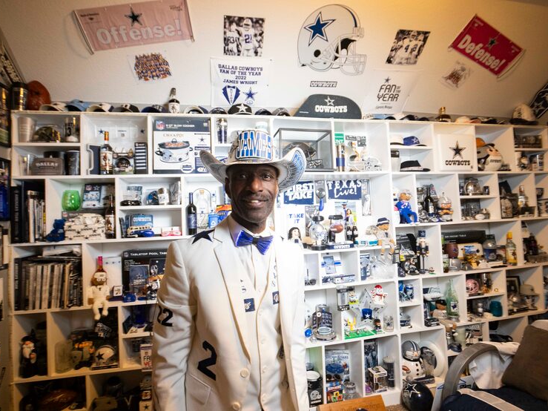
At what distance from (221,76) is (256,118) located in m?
0.53

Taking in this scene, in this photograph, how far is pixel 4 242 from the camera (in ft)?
5.86

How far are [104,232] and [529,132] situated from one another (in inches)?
194

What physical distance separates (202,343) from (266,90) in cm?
224

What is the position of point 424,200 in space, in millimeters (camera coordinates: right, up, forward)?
(1667, 56, 2826)

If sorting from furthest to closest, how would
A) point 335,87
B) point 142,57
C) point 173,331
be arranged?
point 335,87
point 142,57
point 173,331

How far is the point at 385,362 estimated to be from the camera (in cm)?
254

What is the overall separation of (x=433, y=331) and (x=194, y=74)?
3592 mm

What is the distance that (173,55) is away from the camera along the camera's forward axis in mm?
2130

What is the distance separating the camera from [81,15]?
1833mm

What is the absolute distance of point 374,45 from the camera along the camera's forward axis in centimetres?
239

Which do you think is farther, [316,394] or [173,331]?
[316,394]

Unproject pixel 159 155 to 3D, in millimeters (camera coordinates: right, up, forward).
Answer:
(-1019, 443, 2124)

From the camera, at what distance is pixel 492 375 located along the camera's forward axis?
6.64ft

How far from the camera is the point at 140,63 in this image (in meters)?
2.12

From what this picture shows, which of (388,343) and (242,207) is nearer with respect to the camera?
(242,207)

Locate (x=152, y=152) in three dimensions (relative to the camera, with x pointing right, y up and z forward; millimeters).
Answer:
(-1070, 466, 2106)

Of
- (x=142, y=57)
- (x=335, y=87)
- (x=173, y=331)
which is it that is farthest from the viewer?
(x=335, y=87)

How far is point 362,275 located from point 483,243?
1.71m

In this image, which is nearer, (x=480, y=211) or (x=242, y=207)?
(x=242, y=207)

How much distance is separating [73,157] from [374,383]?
3430 millimetres

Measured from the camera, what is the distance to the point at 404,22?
2310 mm

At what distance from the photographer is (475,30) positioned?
253 centimetres
